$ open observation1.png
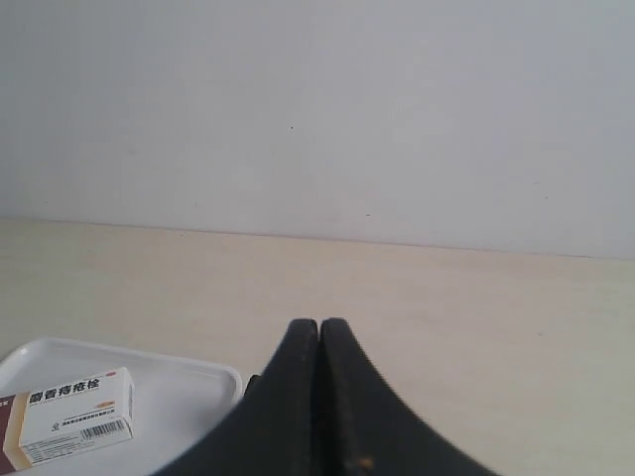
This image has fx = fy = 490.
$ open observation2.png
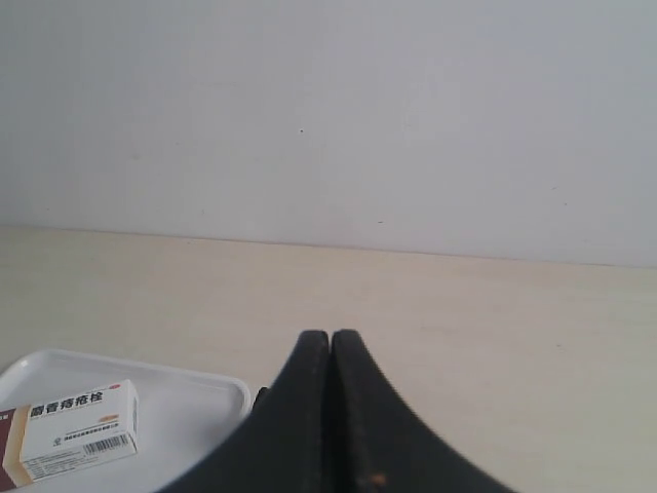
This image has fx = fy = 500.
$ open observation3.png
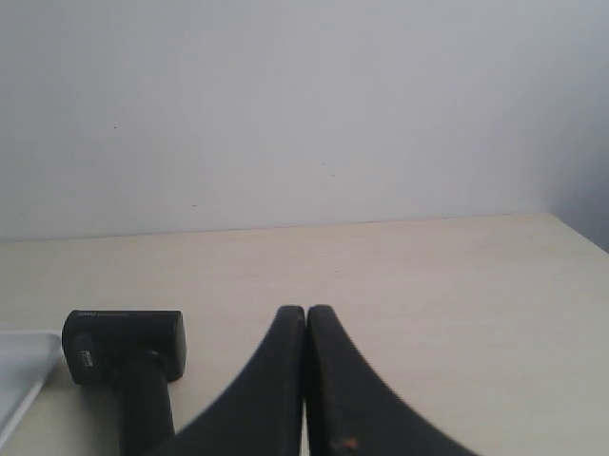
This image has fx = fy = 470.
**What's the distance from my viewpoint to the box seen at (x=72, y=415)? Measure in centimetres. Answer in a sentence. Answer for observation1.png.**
The box seen at (x=72, y=415) is at a depth of 42.3 centimetres.

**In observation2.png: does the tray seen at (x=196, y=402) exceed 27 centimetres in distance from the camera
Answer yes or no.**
yes

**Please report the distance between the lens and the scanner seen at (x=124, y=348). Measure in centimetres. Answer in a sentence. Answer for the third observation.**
From the look of it, the scanner seen at (x=124, y=348) is 37.1 centimetres from the camera.

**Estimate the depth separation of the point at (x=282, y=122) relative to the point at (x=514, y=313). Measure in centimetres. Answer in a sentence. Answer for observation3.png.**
The front-to-back separation from the point at (x=514, y=313) back to the point at (x=282, y=122) is 15.7 centimetres.

